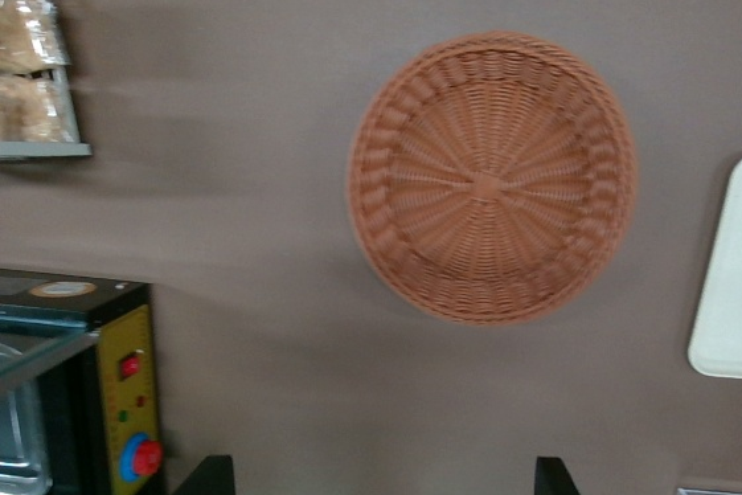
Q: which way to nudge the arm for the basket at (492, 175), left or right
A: Should be right.
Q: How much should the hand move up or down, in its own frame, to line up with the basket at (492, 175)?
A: It's 4.8 inches up.
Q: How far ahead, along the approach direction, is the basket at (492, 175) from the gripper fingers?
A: Roughly 16.6 inches.
